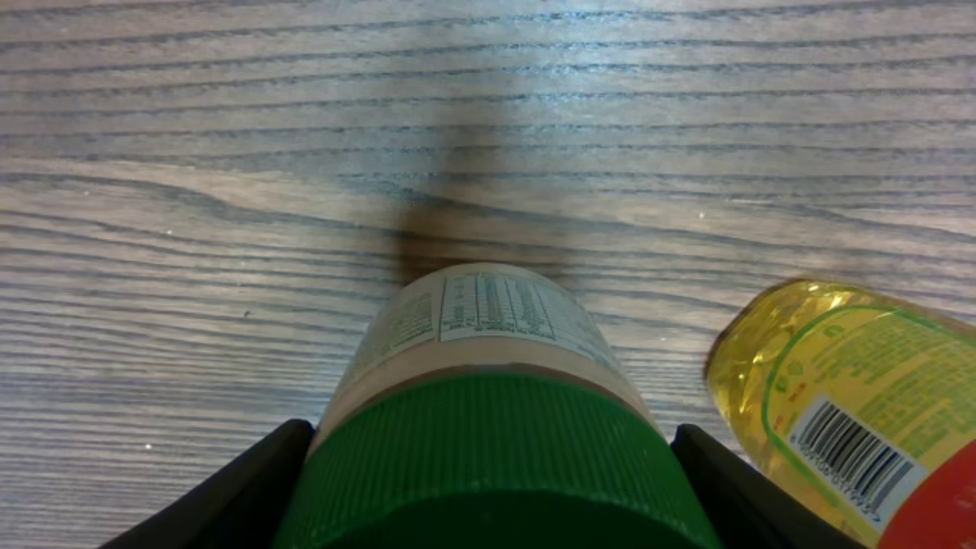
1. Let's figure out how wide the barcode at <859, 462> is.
Roughly 1.5 cm
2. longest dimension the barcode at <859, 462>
Roughly 2.9 cm
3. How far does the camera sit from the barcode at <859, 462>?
Roughly 10.9 cm
